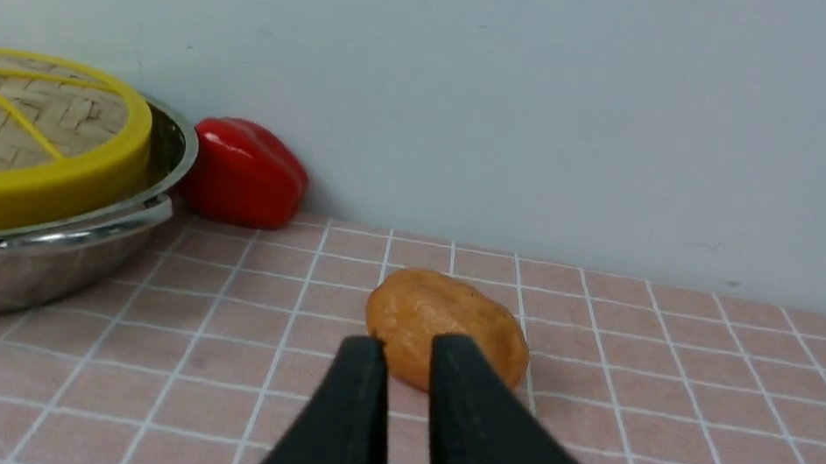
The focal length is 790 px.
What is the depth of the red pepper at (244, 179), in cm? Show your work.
True span ~ 7.4 cm
Opposite edges: (232, 224), (260, 126)
Apparent span = sqrt((260 - 232)**2 + (224 - 126)**2) = 102 px
Distance from the camera = focal length * true span / apparent span = 790 * 7.4 / 102 = 57.3 cm
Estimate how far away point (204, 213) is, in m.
0.58
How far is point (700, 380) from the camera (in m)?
0.47
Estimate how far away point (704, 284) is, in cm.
58.9
